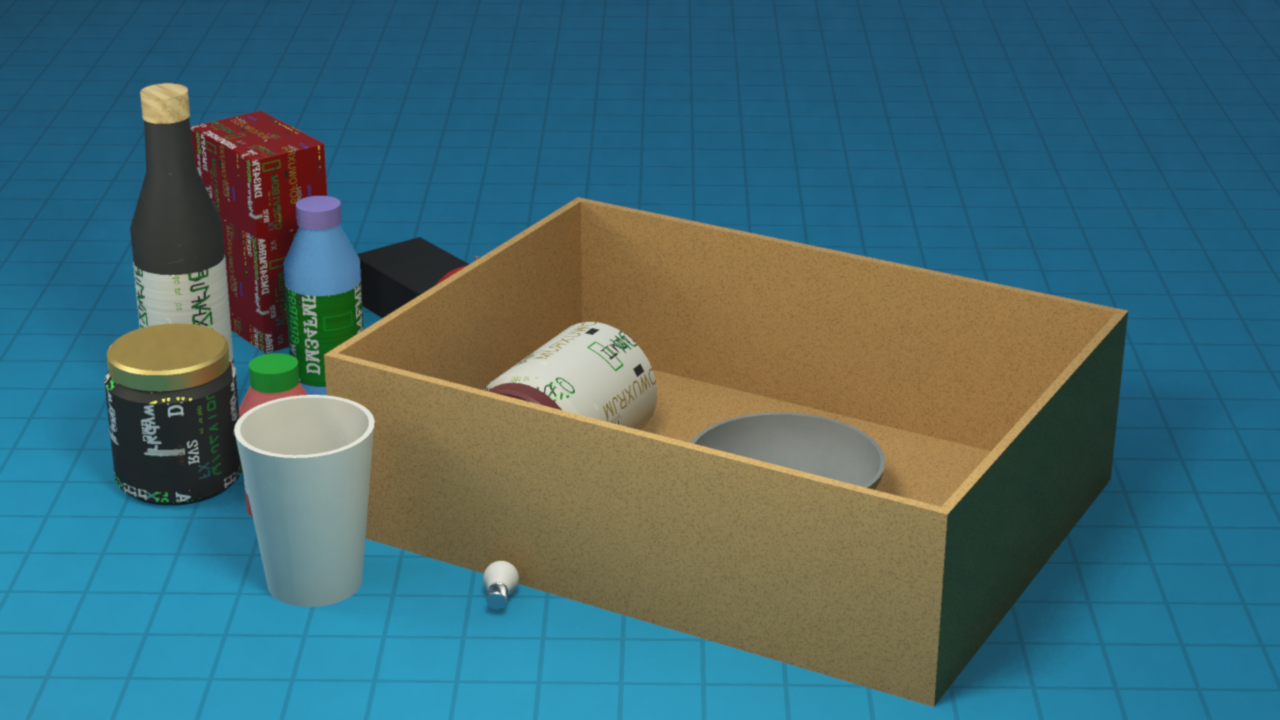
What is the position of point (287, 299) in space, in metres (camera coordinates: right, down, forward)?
(-0.240, -0.041, 1.548)

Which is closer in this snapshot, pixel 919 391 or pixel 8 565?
pixel 8 565

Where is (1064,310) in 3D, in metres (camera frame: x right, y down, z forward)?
(0.269, -0.031, 1.438)

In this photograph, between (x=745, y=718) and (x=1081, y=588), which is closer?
(x=745, y=718)

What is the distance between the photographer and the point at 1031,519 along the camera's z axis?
4.358 ft

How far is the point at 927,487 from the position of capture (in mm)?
1457

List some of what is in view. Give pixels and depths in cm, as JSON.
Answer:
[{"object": "jar", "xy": [172, 414], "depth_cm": 140.5}, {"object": "bulb", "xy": [500, 583], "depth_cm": 132.2}]

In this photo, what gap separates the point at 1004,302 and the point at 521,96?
2.698 feet

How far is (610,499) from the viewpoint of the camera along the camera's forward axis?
1293 millimetres

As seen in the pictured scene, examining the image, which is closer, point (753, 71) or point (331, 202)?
point (331, 202)

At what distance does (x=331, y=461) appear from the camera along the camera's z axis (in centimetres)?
128.0

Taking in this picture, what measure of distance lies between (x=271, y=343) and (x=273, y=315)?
0.02 m

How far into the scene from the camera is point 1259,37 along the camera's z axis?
7.709ft

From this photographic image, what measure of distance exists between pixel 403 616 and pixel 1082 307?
0.47 meters

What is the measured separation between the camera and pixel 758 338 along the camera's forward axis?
1561 millimetres

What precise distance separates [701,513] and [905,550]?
0.402ft

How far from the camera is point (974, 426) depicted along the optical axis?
4.929 ft

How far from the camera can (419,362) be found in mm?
1447
